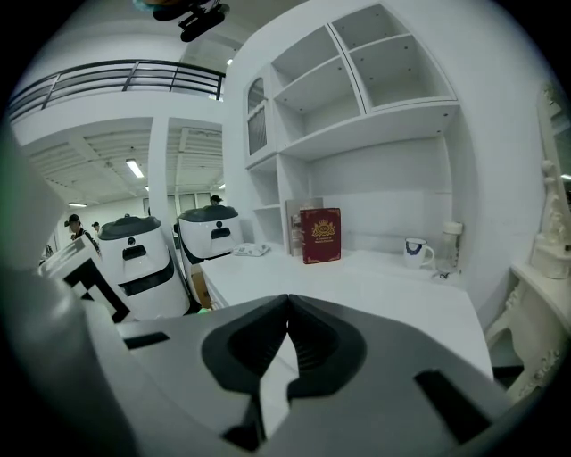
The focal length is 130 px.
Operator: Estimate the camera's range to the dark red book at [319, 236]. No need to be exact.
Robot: Maybe 53 centimeters.
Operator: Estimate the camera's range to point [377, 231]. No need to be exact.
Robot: Maybe 56 centimeters.
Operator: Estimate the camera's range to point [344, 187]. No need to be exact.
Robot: Maybe 65 centimeters.
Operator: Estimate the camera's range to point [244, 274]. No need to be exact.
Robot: Maybe 50 centimeters.
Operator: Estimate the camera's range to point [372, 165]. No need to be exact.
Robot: Maybe 53 centimeters.
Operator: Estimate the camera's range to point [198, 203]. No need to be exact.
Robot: Maybe 437 centimeters.
